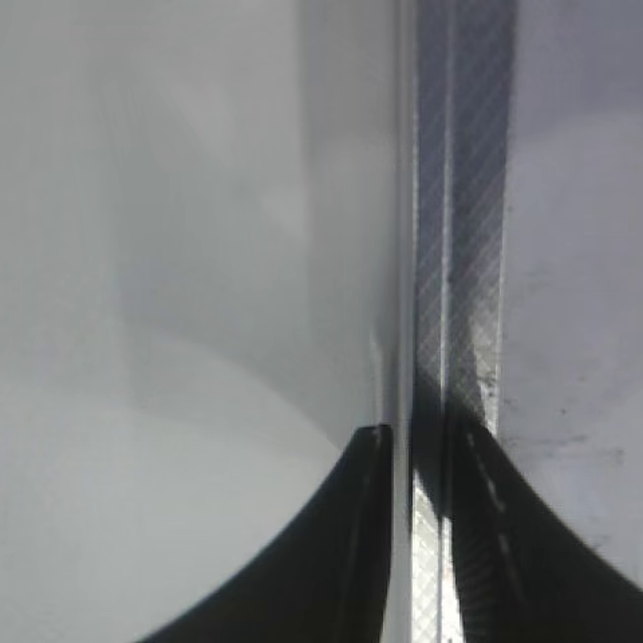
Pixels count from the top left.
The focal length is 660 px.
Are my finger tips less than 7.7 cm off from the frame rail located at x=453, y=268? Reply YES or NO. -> YES
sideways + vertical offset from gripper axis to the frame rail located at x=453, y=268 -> right 0.5 cm, up 3.7 cm
